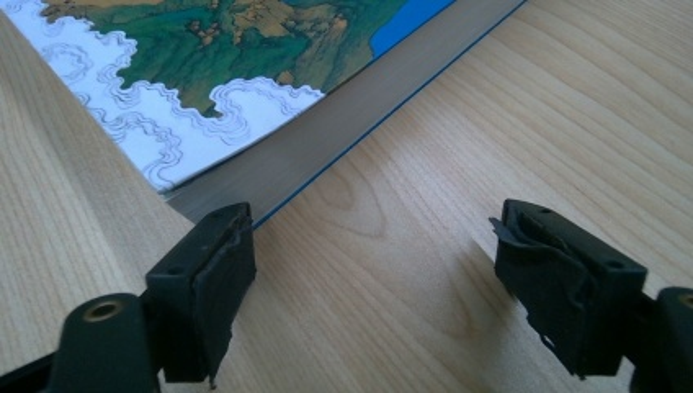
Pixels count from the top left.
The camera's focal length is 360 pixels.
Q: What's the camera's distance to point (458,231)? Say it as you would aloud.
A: four inches
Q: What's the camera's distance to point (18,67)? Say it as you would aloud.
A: six inches
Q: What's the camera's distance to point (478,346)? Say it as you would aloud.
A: four inches
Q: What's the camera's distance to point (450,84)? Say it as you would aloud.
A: five inches
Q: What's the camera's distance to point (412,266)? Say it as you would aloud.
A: four inches
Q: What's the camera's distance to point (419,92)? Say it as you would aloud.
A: five inches
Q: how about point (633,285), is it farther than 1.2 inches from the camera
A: yes
